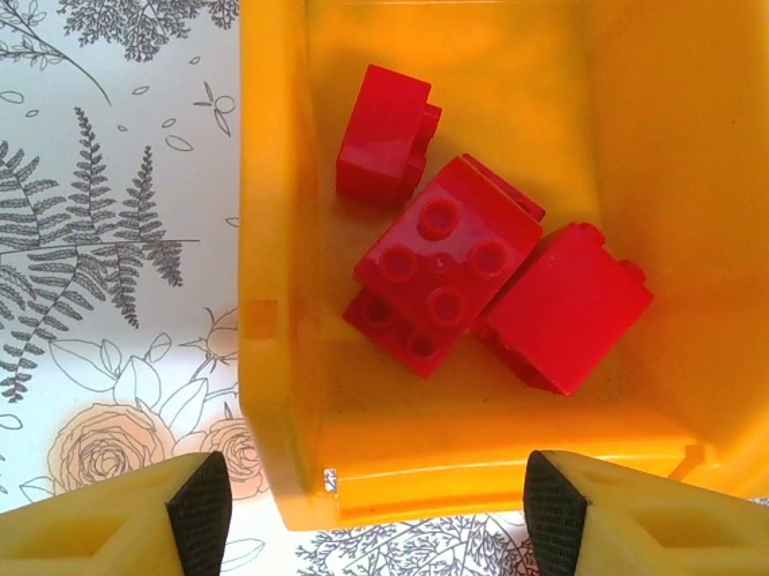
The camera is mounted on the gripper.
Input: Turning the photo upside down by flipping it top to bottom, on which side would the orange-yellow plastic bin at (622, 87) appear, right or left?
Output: Right.
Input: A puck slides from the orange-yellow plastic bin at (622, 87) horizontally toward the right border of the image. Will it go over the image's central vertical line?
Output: No.
